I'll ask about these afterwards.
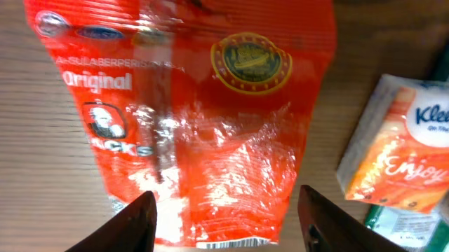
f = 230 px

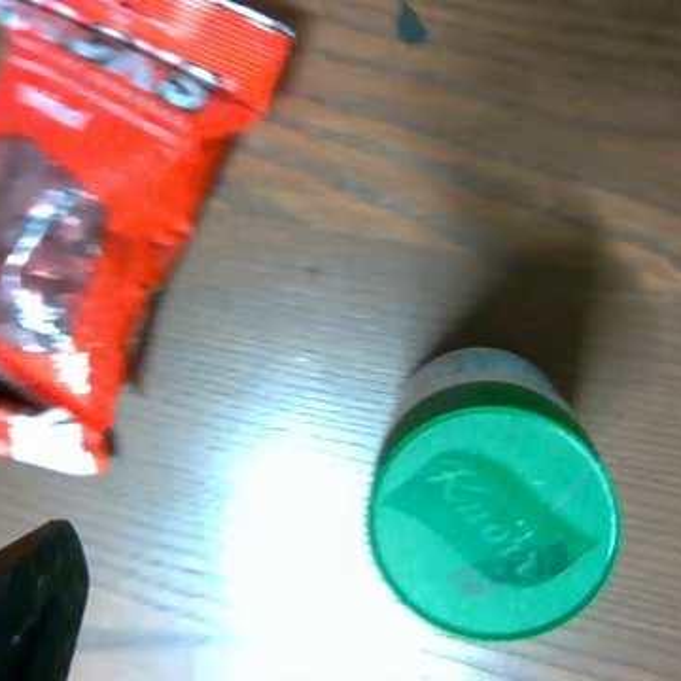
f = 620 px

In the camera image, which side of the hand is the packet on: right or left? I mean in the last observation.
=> left
